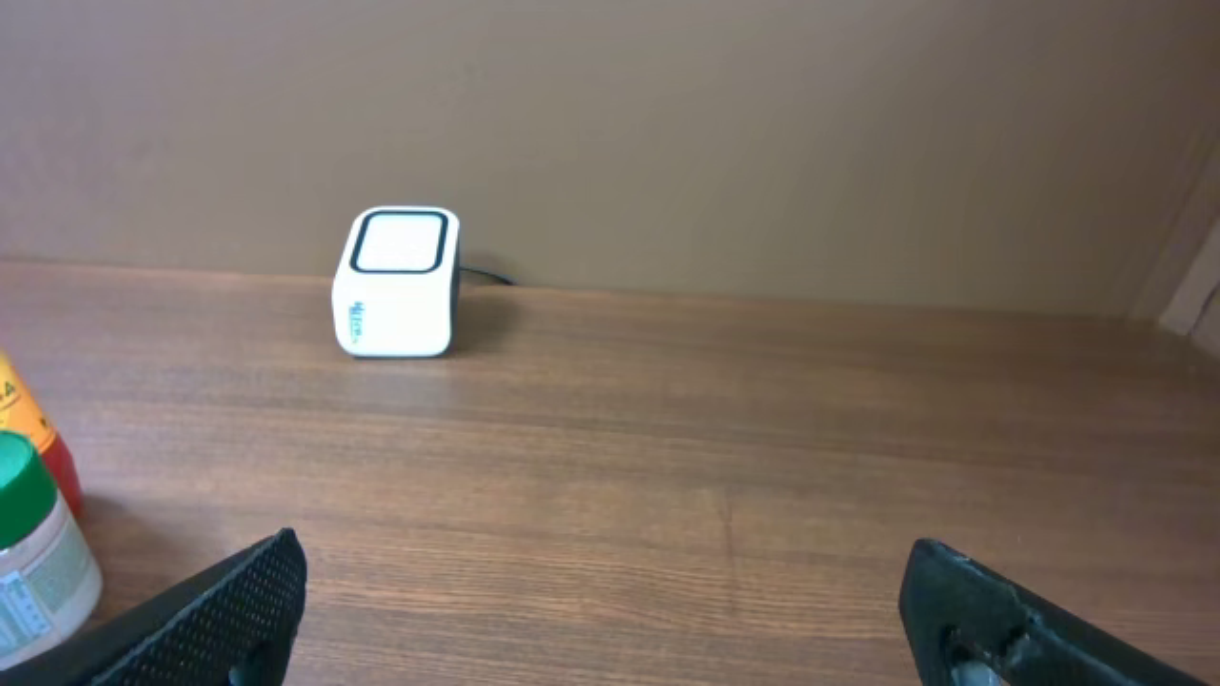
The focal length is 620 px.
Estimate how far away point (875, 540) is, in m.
0.342
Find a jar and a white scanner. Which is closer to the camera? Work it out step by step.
Jar: pixel (48, 564), depth ~ 23.7 cm
White scanner: pixel (395, 277), depth ~ 47.9 cm
Comparison: 23.7 < 47.9
Answer: jar
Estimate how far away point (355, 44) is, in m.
0.534
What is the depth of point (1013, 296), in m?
0.627
